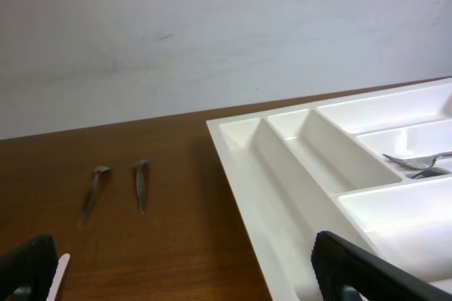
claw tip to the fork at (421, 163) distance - 40.9 centimetres
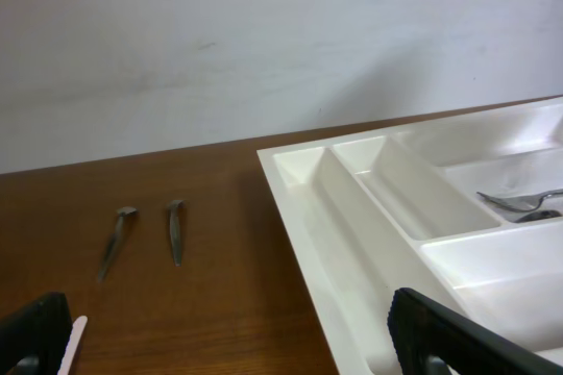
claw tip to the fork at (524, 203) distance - 40.8 centimetres
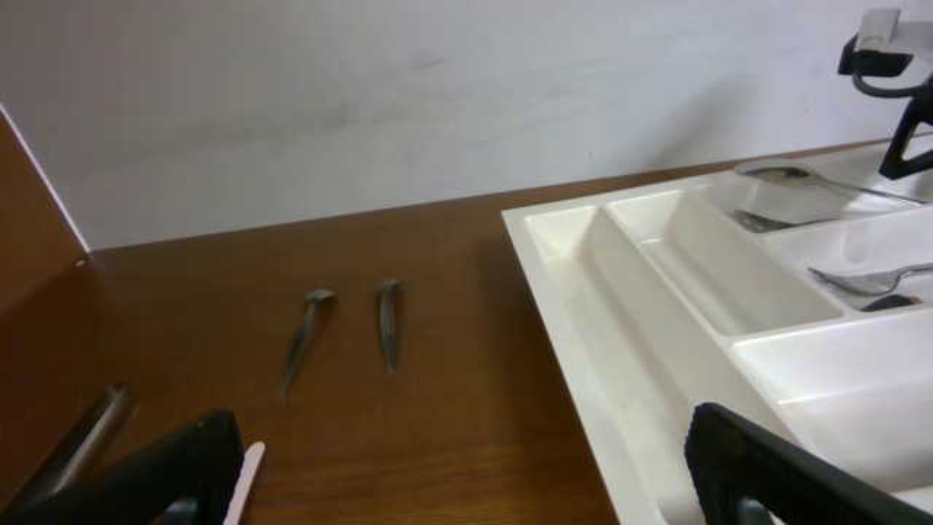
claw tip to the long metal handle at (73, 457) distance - 36.5 centimetres
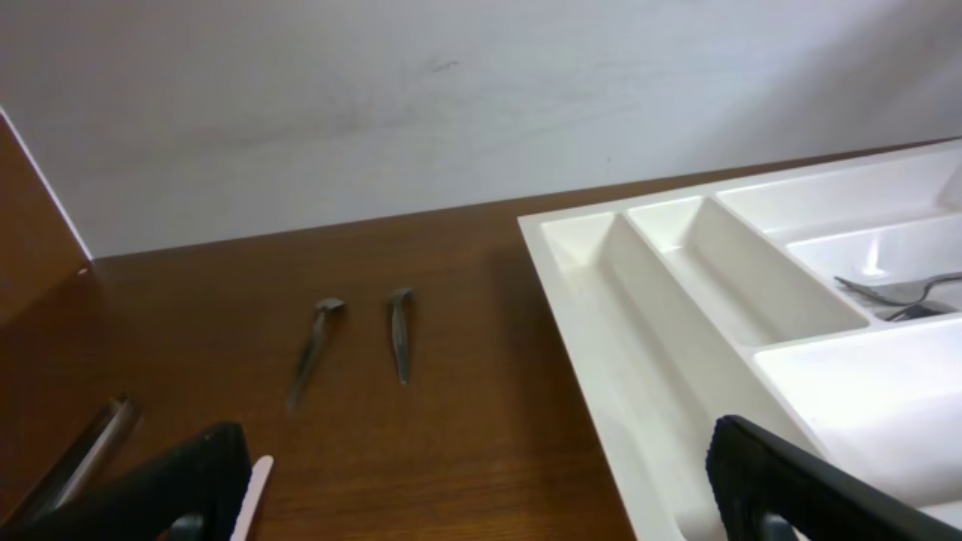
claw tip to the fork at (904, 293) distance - 40.9 centimetres
